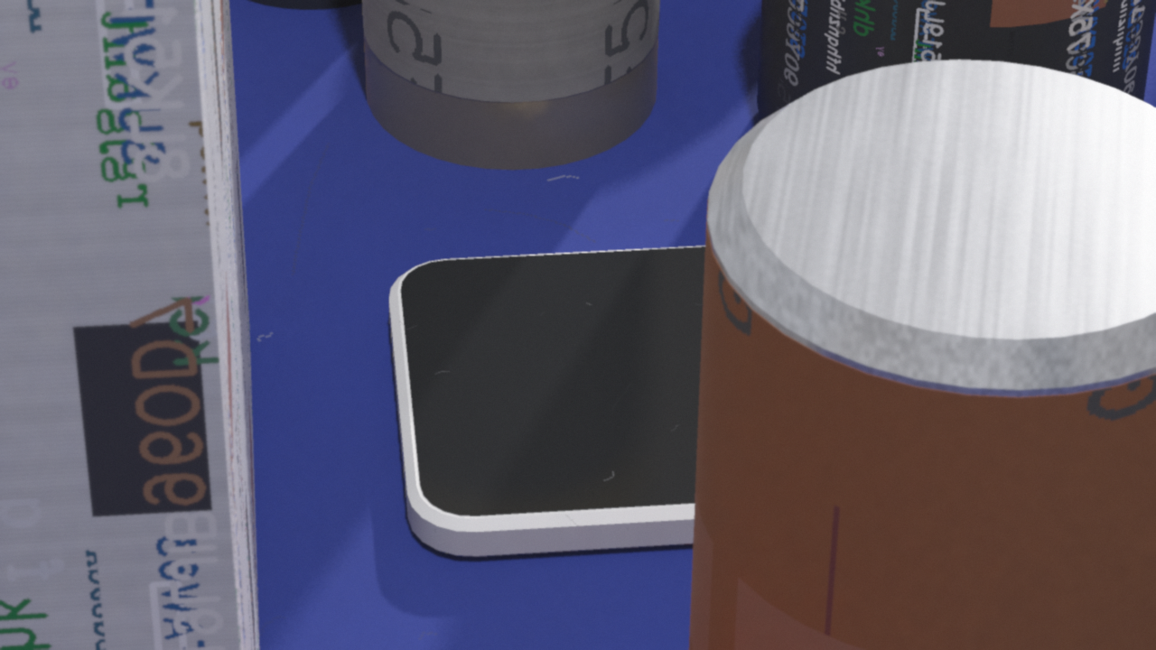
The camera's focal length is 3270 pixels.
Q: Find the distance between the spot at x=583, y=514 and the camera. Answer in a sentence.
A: It's about 515 millimetres away.
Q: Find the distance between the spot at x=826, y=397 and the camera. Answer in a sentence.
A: It's about 372 millimetres away.
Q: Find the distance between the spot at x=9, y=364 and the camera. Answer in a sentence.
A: It's about 345 millimetres away.
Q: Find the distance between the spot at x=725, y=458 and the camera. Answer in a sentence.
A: It's about 394 millimetres away.
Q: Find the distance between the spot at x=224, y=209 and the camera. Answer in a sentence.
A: It's about 411 millimetres away.
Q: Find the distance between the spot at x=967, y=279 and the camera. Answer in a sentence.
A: It's about 373 millimetres away.
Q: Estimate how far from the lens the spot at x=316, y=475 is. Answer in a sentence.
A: The camera is 535 millimetres from the spot at x=316, y=475.
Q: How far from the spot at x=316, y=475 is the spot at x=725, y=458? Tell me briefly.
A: Just about 153 millimetres.
